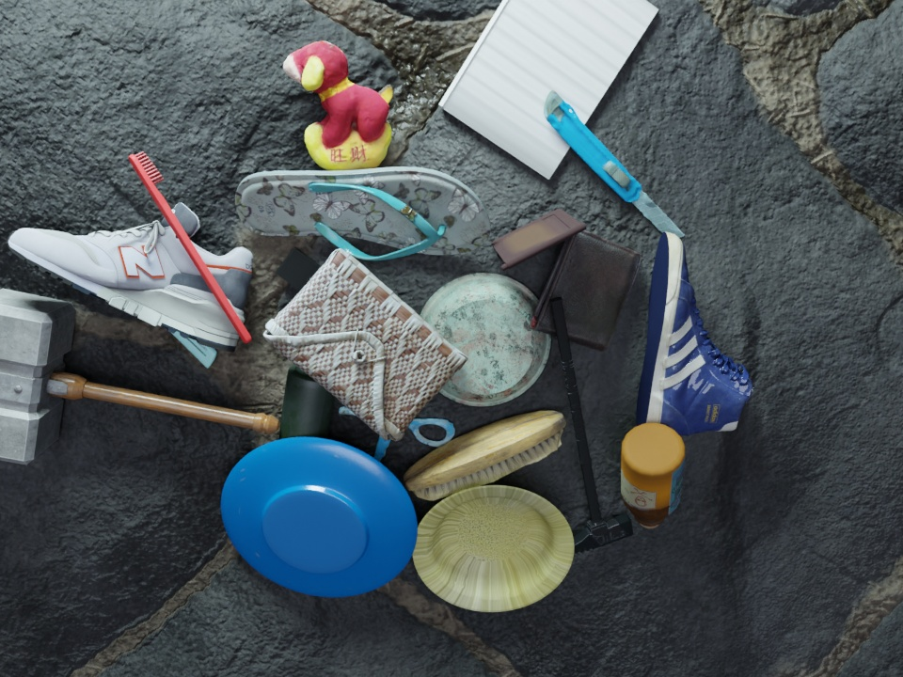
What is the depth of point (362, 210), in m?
0.87
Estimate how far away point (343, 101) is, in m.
0.85
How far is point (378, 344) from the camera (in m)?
0.88
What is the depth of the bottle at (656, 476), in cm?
97.5
